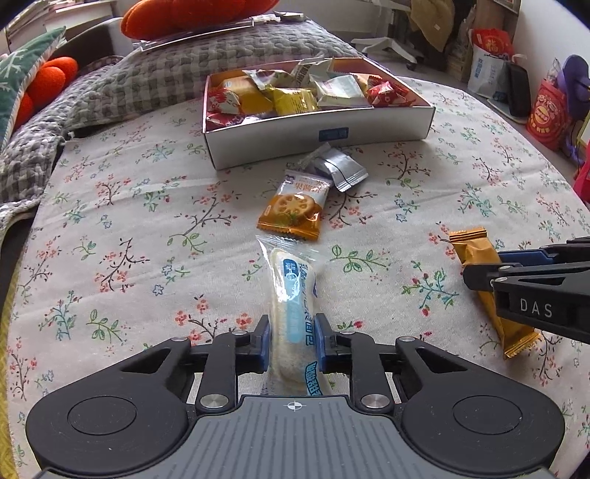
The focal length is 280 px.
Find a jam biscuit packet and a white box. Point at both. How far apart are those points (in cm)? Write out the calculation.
Jam biscuit packet: pixel (294, 210), depth ≈ 21.8 cm
White box: pixel (277, 137), depth ≈ 25.0 cm
Difference across the image ≈ 8.1 cm
Depth difference = 25.0 - 21.8 = 3.2 cm
Straight-line distance = sqrt(difference across the image^2 + depth difference^2) = sqrt(8.1^2 + 3.2^2) = 8.7 cm
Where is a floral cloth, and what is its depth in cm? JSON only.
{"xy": [144, 250], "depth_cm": 21.1}
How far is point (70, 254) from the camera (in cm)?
20.7
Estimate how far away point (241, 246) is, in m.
0.21
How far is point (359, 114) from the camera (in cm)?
24.5
